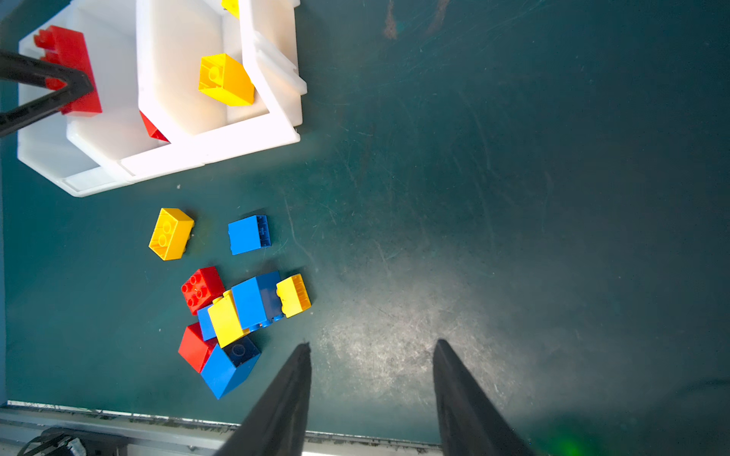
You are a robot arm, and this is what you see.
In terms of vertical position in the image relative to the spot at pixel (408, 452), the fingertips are further up.
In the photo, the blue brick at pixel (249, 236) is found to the left of the gripper.
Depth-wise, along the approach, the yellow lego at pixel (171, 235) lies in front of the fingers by 19.1 cm.
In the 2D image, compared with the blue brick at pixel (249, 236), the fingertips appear lower.
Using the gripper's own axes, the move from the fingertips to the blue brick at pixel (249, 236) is 11.6 cm to the left, 5.0 cm down and 16.2 cm forward.
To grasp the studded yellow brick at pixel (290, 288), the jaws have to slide left.
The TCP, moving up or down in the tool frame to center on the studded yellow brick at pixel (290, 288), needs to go 8.1 cm down.
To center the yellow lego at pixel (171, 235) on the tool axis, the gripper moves 22.0 cm to the left and 6.5 cm down.
